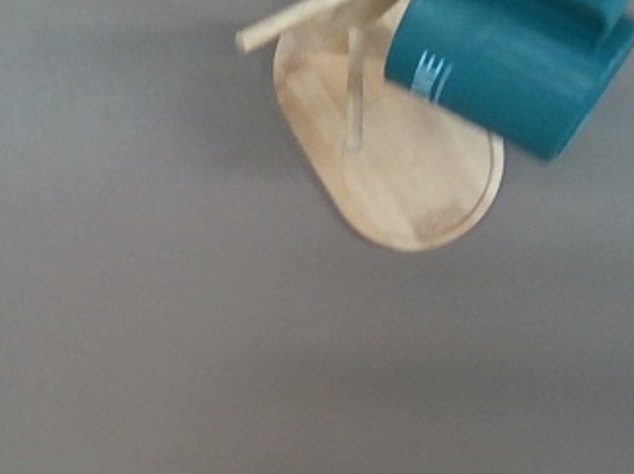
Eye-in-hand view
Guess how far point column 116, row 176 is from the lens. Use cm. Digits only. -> 60.4
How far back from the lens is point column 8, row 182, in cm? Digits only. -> 59.4
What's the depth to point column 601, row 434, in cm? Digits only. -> 67.6
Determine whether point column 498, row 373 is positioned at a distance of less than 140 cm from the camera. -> yes
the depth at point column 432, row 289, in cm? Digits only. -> 64.5
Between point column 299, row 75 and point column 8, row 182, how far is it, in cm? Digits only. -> 24.7
